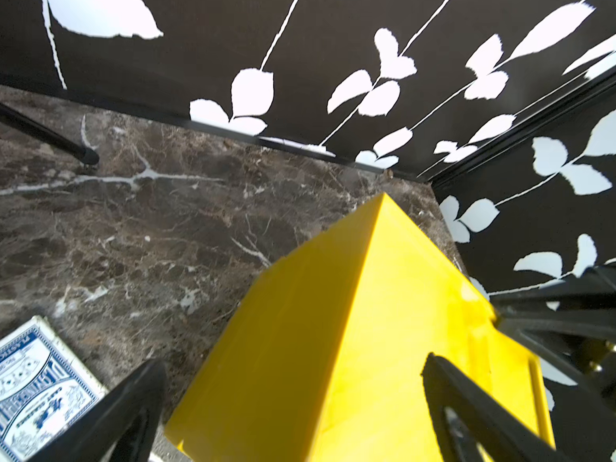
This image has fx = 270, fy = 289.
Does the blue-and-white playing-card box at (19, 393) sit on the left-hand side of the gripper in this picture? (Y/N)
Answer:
Y.
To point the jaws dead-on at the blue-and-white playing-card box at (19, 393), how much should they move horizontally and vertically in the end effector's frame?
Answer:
208 mm to the left; 117 mm down.
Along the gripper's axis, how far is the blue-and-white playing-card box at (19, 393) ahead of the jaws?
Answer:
62 mm.
